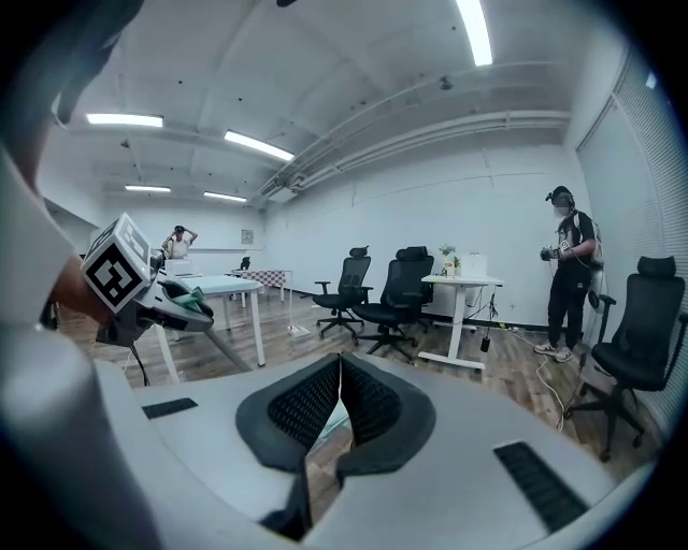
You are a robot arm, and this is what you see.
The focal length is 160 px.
point column 466, row 164 range from camera (m) = 1.83
depth to point column 410, row 281 (m) = 1.62
farther from camera (point column 469, row 262 vs point column 434, row 236) = point column 434, row 236
3D distance between point column 466, row 164 and point column 469, row 262 (m) = 1.85
Distance (point column 216, row 170, point column 410, row 281) (m) = 5.18
measured distance point column 329, row 244 to point column 434, row 236 (m) = 2.21
camera-to-point column 307, row 220 distance (m) = 4.12
point column 216, row 170 distance from lens (m) = 3.23
